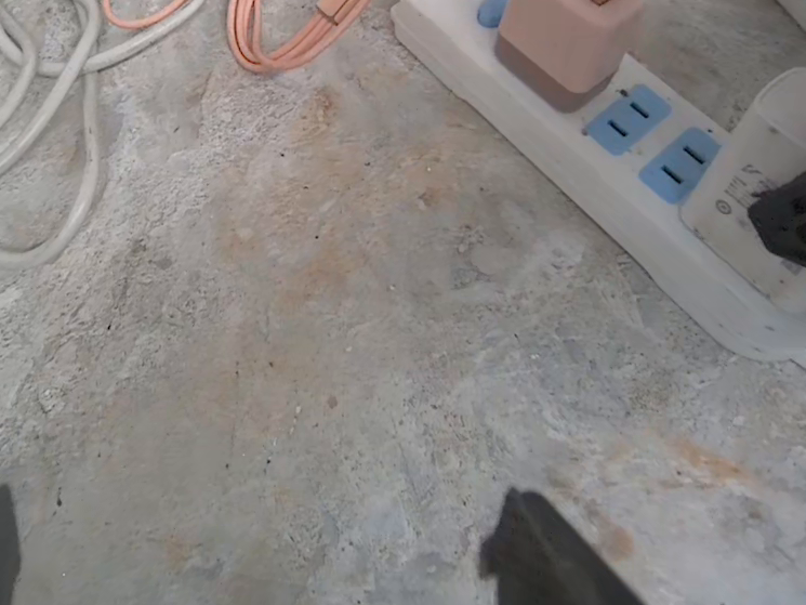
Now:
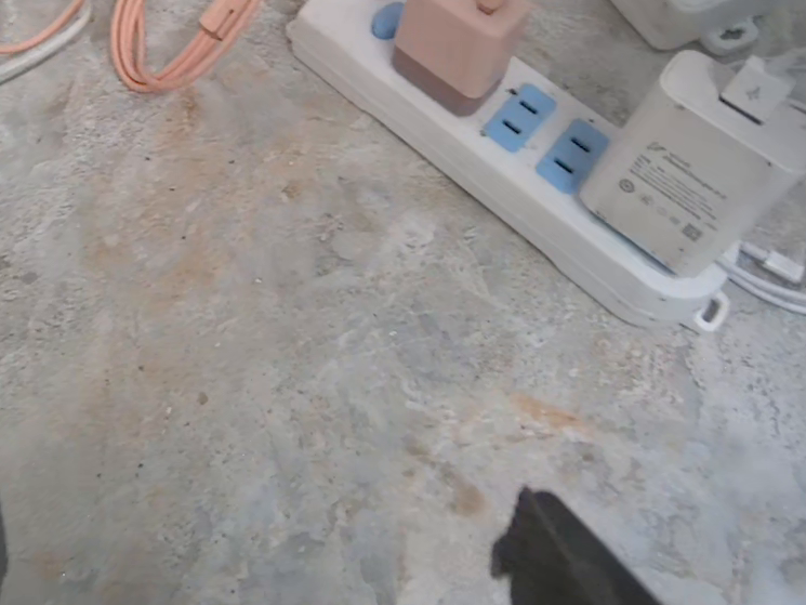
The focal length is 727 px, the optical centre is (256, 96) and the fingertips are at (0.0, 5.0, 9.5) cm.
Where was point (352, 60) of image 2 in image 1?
[454, 47]
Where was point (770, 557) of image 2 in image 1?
out of view
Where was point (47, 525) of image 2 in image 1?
[175, 509]
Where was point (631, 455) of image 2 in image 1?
out of view
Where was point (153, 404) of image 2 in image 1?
[281, 401]
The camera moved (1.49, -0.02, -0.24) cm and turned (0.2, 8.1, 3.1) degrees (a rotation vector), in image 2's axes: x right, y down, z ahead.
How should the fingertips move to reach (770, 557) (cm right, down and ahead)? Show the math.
Same point in image 1: out of view, so can't triangulate
Depth ≈ 22.9 cm
Right of the camera ≈ 16.3 cm
Down from the camera ≈ 13.6 cm
Offset = (right, down, depth) - fingertips = (16.3, 13.6, 22.9) - (0.0, 5.0, 9.5) = (16.3, 8.6, 13.4) cm
Between the fingers? no
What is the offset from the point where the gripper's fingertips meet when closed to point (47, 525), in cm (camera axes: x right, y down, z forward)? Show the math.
Same point in image 1: (175, 509)
Lens distortion: small
With the camera's turn undone = (175, 509) rotated by (-0.2, -8.1, -3.1) degrees = (92, 529)
Disparity in x = 92 - 47 = 45 px
Pixels from centre = 92 - 256 = -164 px
Depth = (focal length × move right - pixels from centre × move ahead) / disparity = (727 × 1.49 - (-164) × (-0.24)) / 45 = (1083.23 - 39.36) / 45 = 1043.87 / 45 = 23.2 cm
Right of the camera ≈ -6.6 cm
Down from the camera ≈ 12.8 cm
Offset = (right, down, depth) - fingertips = (-6.6, 12.8, 23.2) - (0.0, 5.0, 9.5) = (-6.6, 7.8, 13.7) cm
Between the fingers? no
